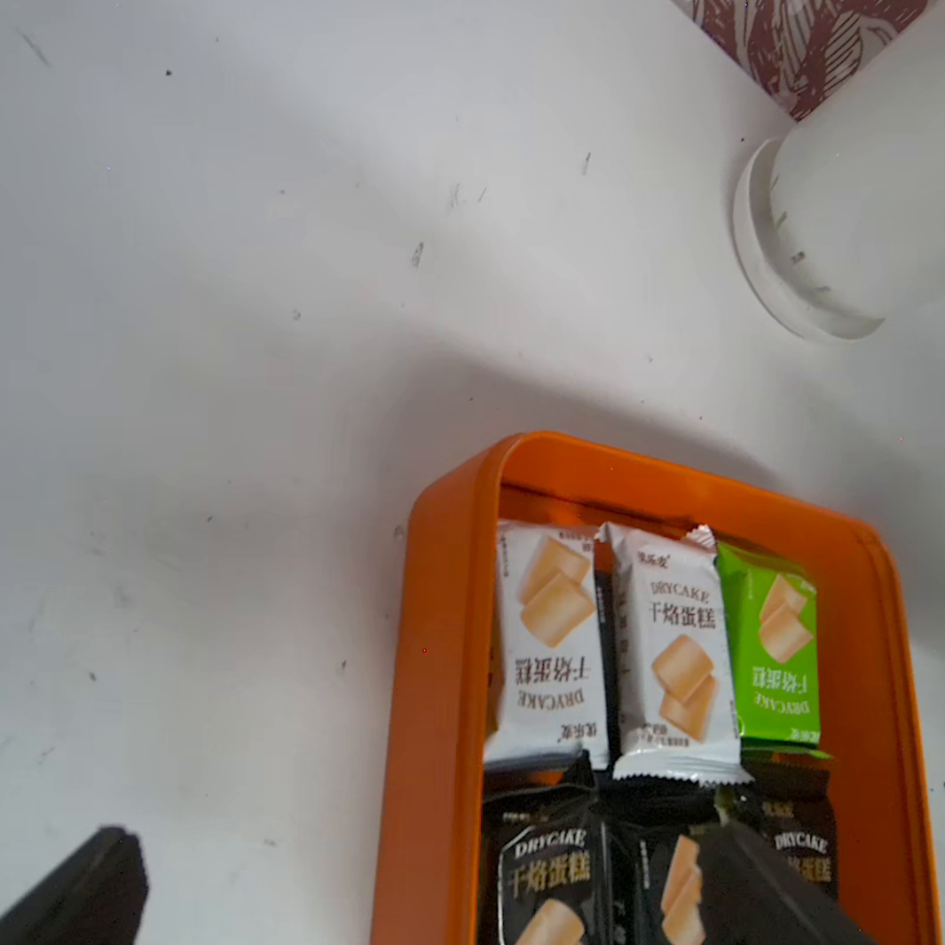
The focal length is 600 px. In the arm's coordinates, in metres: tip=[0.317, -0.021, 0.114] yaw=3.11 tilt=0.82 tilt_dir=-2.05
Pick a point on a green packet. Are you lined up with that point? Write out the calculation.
Green packet: pixel (768, 594)
Where the gripper would land if lowered straight down: (289, 765)
Error right in the image ≈ 0.170 m
Error up in the image ≈ 0.051 m
Image right, in the arm's axes = (cos(yaw), sin(yaw)) = (cos(3.11), sin(3.11)) = (-1.000, 0.032)
Image up, in the arm's axes = (-sin(yaw), cos(yaw)) = (-0.032, -1.000)
Move = error right × image right + error up × image up = 0.170 × (-1.000, 0.032) + 0.051 × (-0.032, -1.000) = (-0.172, -0.046) m
Goal = tip + move = (0.317, -0.021) + (-0.172, -0.046) = (0.145, -0.067) m
Distance to move = √((-0.172)² + (-0.046)²) = 0.178 m
Lined up (within 0.02 m)? 0.178 ≥ 0.02, so no
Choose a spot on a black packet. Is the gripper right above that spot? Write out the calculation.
Black packet: pixel (544, 842)
Where the gripper would land if lowered straight down: (289, 765)
Error right in the image ≈ 0.065 m
Error up in the image ≈ -0.019 m
Image right, in the arm's axes = (cos(yaw), sin(yaw)) = (cos(3.11), sin(3.11)) = (-1.000, 0.032)
Image up, in the arm's axes = (-sin(yaw), cos(yaw)) = (-0.032, -1.000)
Move = error right × image right + error up × image up = 0.065 × (-1.000, 0.032) + (-0.019) × (-0.032, -1.000) = (-0.064, 0.021) m
Goal = tip + move = (0.317, -0.021) + (-0.064, 0.021) = (0.253, 0.000) m
Distance to move = √((-0.064)² + 0.021²) = 0.067 m
Lined up (within 0.02 m)? 0.067 ≥ 0.02, so no
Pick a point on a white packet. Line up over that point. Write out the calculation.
White packet: pixel (550, 687)
Where the gripper would land if lowered straight down: (289, 765)
Error right in the image ≈ 0.070 m
Error up in the image ≈ 0.021 m
Image right, in the arm's axes = (cos(yaw), sin(yaw)) = (cos(3.11), sin(3.11)) = (-1.000, 0.032)
Image up, in the arm's axes = (-sin(yaw), cos(yaw)) = (-0.032, -1.000)
Move = error right × image right + error up × image up = 0.070 × (-1.000, 0.032) + 0.021 × (-0.032, -1.000) = (-0.071, -0.019) m
Goal = tip + move = (0.317, -0.021) + (-0.071, -0.019) = (0.246, -0.040) m
Distance to move = √((-0.071)² + (-0.019)²) = 0.073 m
Lined up already (within 0.02 m)? 0.073 ≥ 0.02, so no
